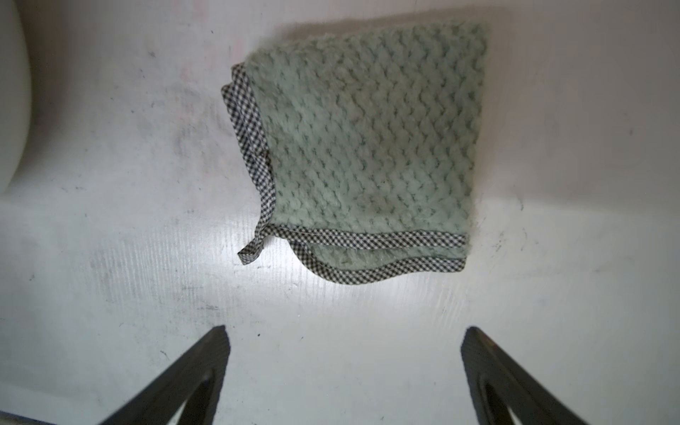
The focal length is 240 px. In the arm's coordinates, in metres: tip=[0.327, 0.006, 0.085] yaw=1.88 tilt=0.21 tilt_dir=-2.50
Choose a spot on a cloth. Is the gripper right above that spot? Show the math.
Cloth: pixel (355, 112)
Going straight down, the gripper lands at: (348, 274)
Gap right in the image ≈ 0.002 m
Gap up in the image ≈ 0.086 m
Image right, in the arm's axes = (cos(yaw), sin(yaw)) = (cos(1.88), sin(1.88)) = (-0.304, 0.953)
Image up, in the arm's axes = (-sin(yaw), cos(yaw)) = (-0.953, -0.304)
Move = gap right × image right + gap up × image up = 0.002 × (-0.304, 0.953) + 0.086 × (-0.953, -0.304) = (-0.083, -0.024) m
Goal = tip + move = (0.327, 0.006) + (-0.083, -0.024) = (0.244, -0.018) m
Length of the move = √((-0.083)² + (-0.024)²) = 0.086 m
Lined up (within 0.02 m)? 0.086 ≥ 0.02, so no
